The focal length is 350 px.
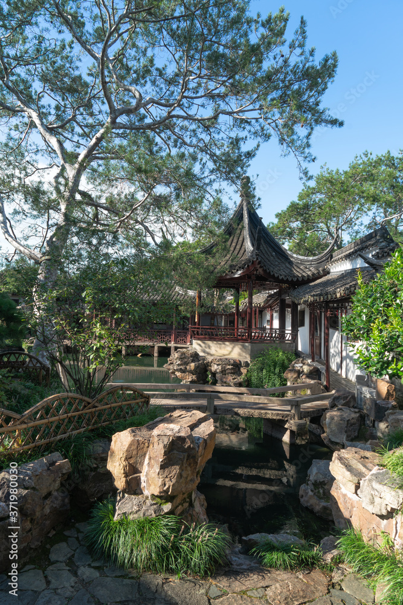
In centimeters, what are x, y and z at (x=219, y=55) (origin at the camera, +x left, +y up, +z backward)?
(-40, 543, -780)

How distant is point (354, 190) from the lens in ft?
79.5

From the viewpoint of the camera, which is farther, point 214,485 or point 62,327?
point 214,485

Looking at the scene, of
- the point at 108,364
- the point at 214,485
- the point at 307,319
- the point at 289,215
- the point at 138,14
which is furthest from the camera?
the point at 289,215

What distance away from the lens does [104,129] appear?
27.8 feet

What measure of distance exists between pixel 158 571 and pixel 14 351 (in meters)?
5.27

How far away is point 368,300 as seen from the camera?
3.93 m

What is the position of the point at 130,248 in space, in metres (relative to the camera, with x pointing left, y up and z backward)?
(1.63, 1.24, -8.16)

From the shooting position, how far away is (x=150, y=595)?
299 centimetres

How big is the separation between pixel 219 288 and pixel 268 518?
10193 millimetres

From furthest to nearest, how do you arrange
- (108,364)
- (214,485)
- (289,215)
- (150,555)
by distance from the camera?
(289,215) → (214,485) → (108,364) → (150,555)

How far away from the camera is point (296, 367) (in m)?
11.3

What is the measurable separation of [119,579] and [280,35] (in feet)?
31.3

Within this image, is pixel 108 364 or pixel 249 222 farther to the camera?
pixel 249 222

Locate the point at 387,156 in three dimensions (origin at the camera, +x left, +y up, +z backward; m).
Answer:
(-12.53, 9.83, -23.89)

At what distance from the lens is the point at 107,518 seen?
12.1 ft

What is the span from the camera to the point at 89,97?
383 inches

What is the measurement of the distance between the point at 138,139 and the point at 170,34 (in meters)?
2.21

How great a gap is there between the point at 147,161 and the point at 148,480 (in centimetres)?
580

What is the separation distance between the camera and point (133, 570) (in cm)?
327

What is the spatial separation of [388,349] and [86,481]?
3.76 metres

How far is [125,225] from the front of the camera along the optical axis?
26.7 ft

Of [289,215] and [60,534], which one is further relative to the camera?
[289,215]
